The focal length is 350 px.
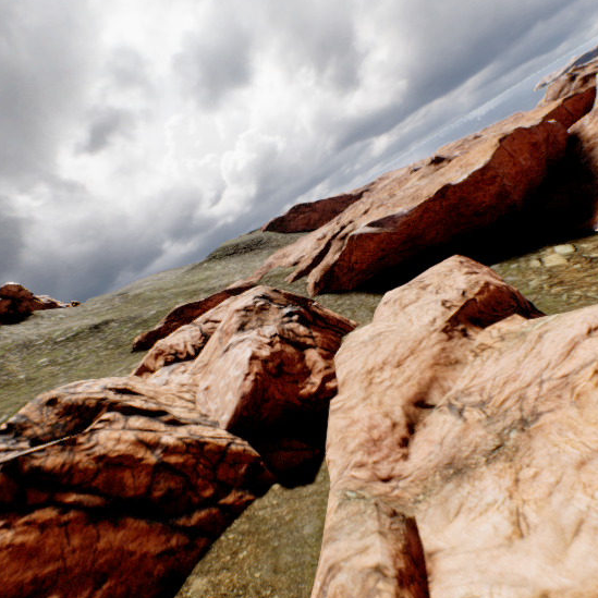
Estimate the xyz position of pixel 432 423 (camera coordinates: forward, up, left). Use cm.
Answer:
(1517, -540, -578)

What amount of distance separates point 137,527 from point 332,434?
30.0ft

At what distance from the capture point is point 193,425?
60.1ft

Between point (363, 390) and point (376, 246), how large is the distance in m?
22.6

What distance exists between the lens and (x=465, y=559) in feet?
32.5

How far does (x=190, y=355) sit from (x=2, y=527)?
1861 cm

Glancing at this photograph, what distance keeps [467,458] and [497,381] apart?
371cm

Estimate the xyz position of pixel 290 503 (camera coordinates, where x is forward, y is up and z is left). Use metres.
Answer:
(14.63, -8.74, 0.38)

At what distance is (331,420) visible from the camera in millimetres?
17689

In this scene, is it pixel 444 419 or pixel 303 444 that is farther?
pixel 303 444

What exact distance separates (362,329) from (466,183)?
23.6m

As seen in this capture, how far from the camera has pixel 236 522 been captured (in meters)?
14.4

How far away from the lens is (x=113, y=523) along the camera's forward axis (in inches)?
514

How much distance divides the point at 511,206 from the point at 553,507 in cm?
3949

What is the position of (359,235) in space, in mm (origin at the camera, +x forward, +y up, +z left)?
(36524, 6483, -6267)

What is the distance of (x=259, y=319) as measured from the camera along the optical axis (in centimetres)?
2473

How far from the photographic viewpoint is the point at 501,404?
13.5 m

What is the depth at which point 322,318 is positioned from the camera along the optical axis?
26132 mm

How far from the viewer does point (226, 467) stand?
1590 centimetres

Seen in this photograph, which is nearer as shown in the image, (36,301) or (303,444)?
(303,444)

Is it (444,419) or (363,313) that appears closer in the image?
(444,419)

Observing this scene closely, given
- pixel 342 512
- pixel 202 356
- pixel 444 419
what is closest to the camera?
pixel 342 512

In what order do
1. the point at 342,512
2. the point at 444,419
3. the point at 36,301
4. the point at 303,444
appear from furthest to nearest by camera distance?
the point at 36,301 → the point at 303,444 → the point at 444,419 → the point at 342,512
